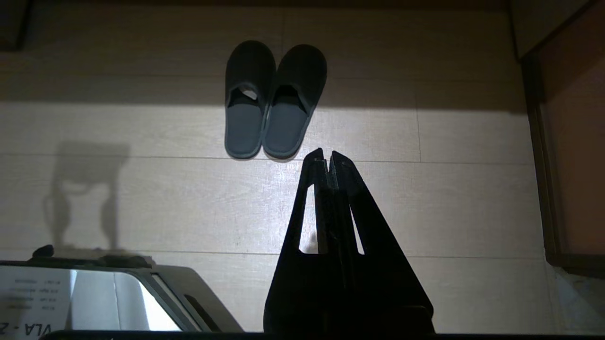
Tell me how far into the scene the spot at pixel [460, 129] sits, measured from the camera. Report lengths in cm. 66.7 cm or so.
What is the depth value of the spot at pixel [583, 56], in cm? I'd estimate 55.5 cm.
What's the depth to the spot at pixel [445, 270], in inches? Close to 23.6 in.
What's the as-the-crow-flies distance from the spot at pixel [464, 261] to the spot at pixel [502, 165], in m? Straight line: 0.223 m.
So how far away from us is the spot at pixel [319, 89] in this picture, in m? The camera is 0.675 m from the spot at pixel [319, 89].
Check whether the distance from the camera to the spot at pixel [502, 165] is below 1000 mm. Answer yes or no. yes
